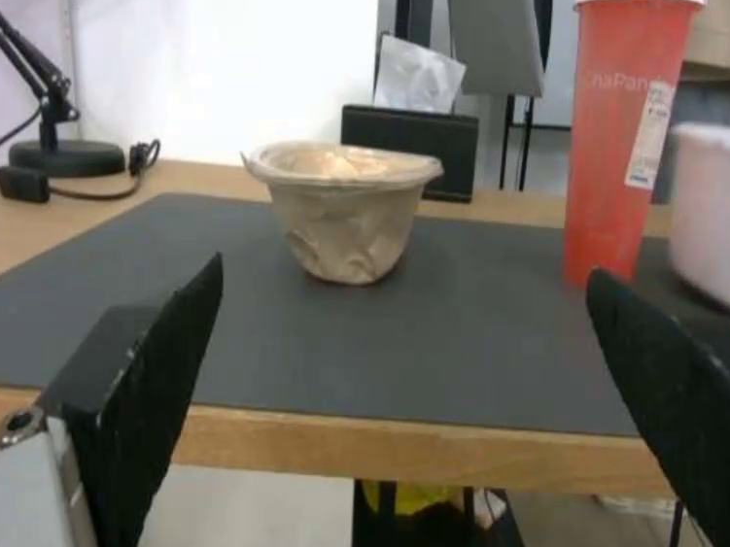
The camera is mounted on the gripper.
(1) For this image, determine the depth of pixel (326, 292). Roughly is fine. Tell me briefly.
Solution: 0.36 m from the camera.
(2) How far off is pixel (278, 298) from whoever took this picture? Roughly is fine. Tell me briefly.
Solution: Somewhere near 0.34 m.
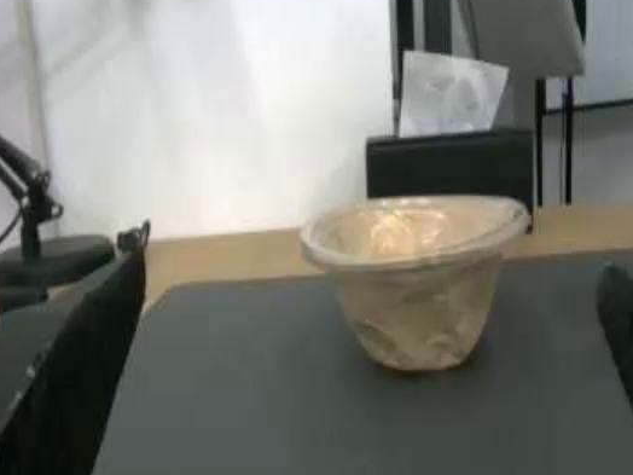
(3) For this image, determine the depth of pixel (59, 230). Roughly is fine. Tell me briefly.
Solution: 0.90 m from the camera.
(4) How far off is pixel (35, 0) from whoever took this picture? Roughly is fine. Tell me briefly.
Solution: Somewhere near 0.86 m.
